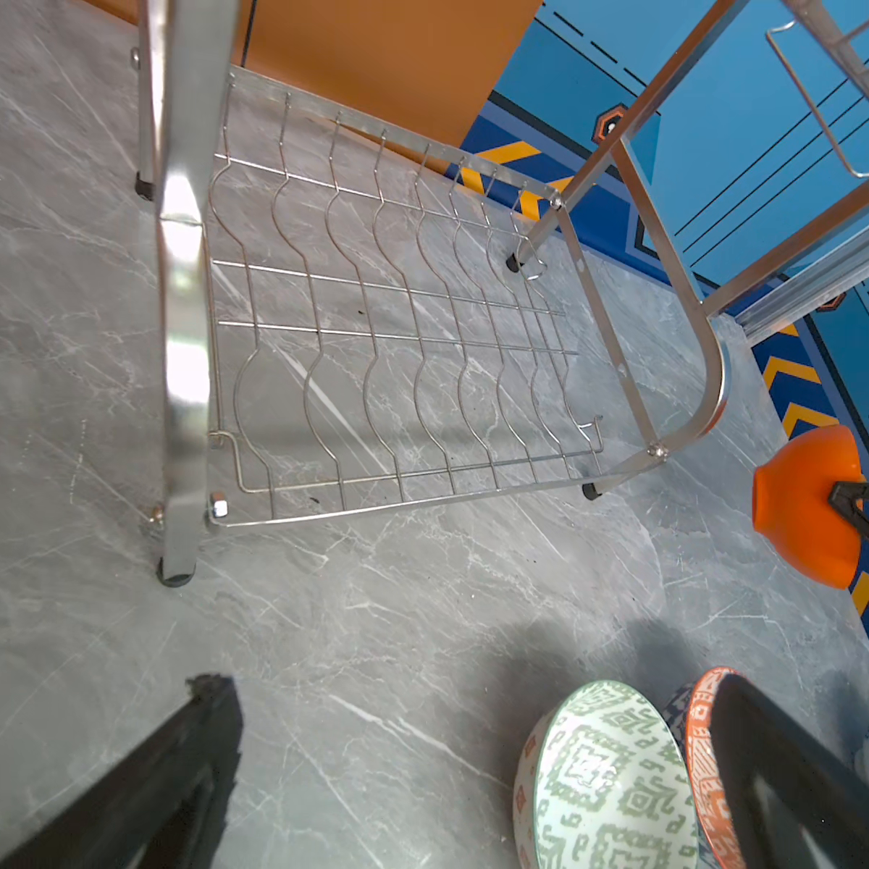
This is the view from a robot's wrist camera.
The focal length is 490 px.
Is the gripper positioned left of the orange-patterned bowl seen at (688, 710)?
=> yep
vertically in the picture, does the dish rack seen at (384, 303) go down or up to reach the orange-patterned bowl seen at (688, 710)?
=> down
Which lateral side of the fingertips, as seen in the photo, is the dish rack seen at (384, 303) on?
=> left
